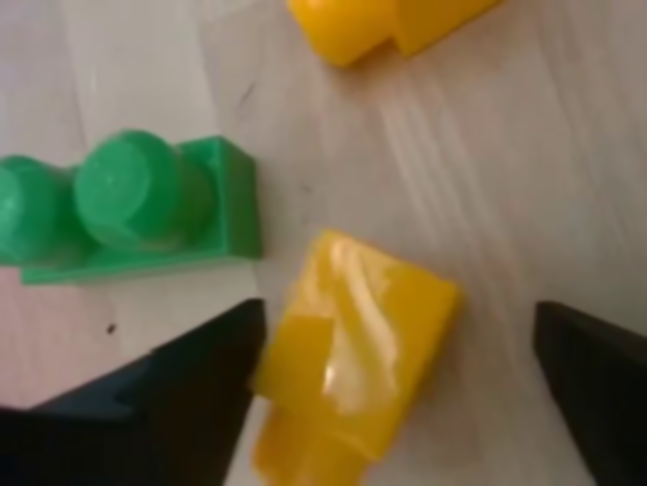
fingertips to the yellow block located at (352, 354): 0.031 m
